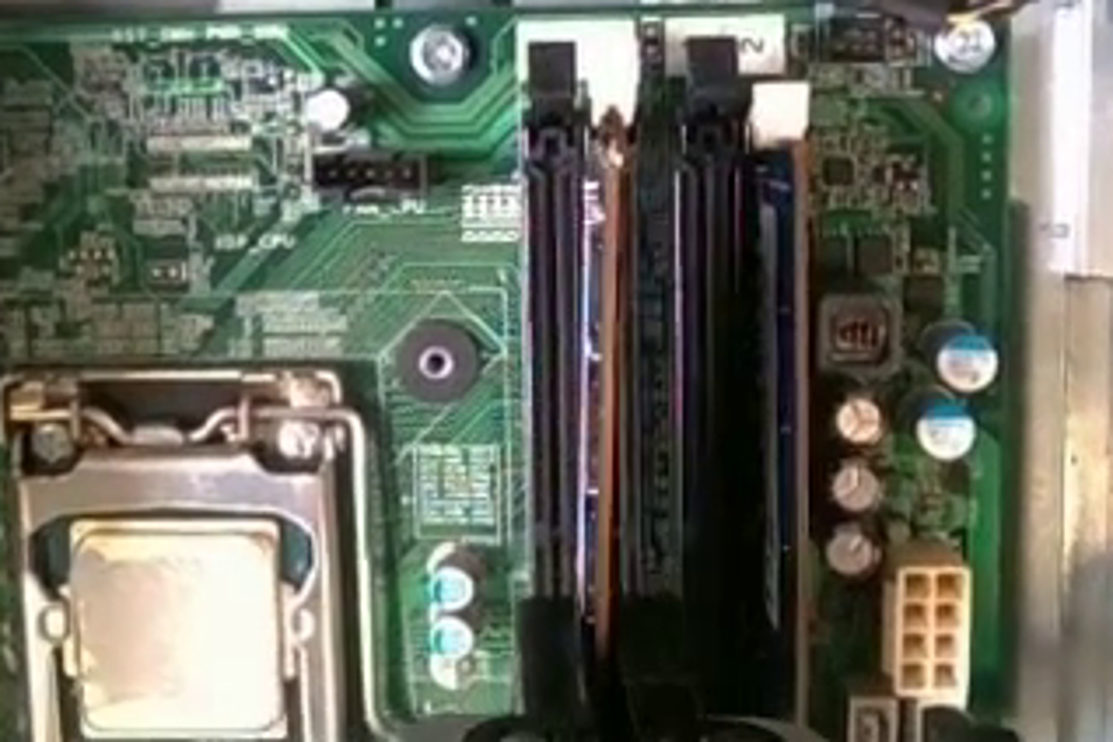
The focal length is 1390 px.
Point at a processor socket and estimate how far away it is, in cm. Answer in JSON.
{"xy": [187, 593], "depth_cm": 19.7}
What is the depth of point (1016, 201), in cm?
20.2
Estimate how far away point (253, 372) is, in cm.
19.8
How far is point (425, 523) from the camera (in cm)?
20.0
